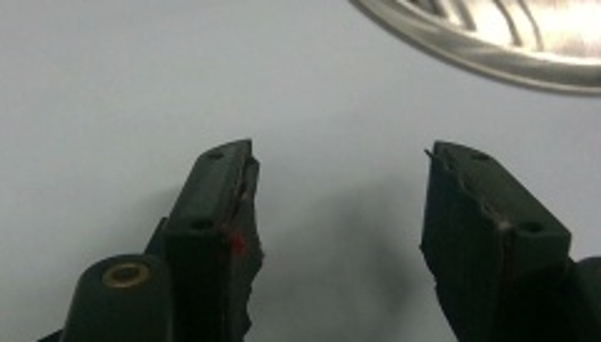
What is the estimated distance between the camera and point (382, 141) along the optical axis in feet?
0.435

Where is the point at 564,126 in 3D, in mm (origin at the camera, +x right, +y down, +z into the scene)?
(68, -12, 139)

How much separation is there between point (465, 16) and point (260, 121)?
6.6 cm

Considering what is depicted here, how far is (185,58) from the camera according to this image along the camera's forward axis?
0.466ft

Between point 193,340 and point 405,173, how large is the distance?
0.073 m

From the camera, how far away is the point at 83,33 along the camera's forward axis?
0.144 m

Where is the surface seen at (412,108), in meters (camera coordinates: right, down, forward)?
(0.029, -0.016, 0.139)

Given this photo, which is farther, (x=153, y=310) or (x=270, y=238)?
(x=270, y=238)

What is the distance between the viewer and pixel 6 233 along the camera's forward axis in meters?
0.113

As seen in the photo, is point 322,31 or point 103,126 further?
point 322,31

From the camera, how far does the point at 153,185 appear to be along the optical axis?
122 mm

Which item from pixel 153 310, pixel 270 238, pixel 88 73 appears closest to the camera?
pixel 153 310

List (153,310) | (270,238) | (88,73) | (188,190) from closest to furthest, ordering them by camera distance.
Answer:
(153,310) → (188,190) → (270,238) → (88,73)

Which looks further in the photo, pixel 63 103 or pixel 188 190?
pixel 63 103

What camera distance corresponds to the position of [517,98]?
0.143 metres

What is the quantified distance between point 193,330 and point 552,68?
0.398ft

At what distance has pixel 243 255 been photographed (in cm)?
8.0

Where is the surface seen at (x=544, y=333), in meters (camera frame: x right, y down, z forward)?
(0.031, 0.021, 0.070)

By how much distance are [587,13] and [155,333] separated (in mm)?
152

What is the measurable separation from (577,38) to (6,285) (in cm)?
15.5

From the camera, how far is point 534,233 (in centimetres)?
6.7

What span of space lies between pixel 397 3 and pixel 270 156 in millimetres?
61

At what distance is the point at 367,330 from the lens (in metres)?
0.108
